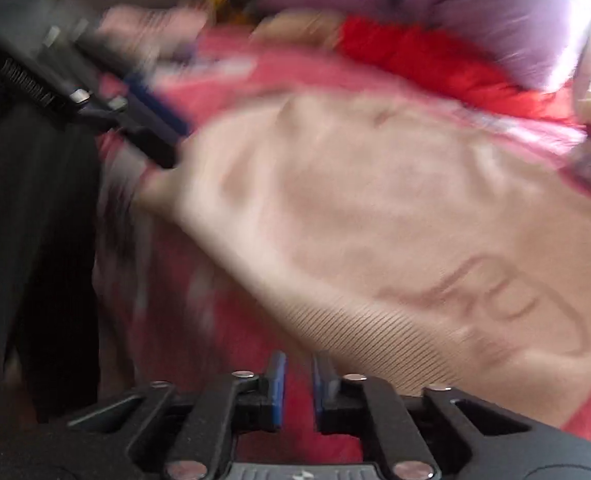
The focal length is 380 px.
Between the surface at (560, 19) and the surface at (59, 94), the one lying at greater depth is the surface at (560, 19).
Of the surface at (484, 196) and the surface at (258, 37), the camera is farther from the surface at (258, 37).
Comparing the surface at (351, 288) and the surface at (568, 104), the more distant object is the surface at (568, 104).
